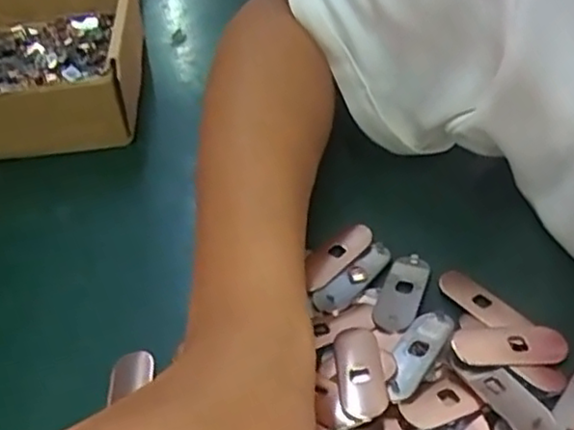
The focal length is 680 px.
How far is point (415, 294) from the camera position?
31.3cm

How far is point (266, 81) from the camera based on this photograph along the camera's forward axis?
321 mm

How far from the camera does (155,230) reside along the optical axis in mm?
362

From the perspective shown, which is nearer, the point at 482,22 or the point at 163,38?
the point at 482,22

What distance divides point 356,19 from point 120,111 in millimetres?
147

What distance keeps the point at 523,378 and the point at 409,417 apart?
0.177 ft

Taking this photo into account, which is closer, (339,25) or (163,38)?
(339,25)

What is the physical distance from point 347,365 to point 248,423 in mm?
95

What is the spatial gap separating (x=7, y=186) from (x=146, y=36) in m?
0.157

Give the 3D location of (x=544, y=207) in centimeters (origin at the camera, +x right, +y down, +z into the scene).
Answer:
(12.6, -0.4, 33.0)

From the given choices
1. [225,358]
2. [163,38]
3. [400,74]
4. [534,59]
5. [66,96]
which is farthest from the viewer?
[163,38]

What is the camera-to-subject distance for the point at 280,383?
0.695ft

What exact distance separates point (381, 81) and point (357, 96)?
0.062ft

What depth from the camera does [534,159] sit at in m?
0.315

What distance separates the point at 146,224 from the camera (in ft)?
1.200

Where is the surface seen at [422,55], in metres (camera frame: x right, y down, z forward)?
(0.064, -0.076, 0.321)

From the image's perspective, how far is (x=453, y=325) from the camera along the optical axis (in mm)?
289

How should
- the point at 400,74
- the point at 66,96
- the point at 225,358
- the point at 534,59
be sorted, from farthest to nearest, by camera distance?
1. the point at 66,96
2. the point at 400,74
3. the point at 534,59
4. the point at 225,358

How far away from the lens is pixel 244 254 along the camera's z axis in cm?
25.4

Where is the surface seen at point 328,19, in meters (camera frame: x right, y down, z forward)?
(0.021, -0.099, 0.342)

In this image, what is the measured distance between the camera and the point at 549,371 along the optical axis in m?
0.283

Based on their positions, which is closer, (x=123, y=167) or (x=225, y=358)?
(x=225, y=358)

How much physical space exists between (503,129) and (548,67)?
1.71 inches
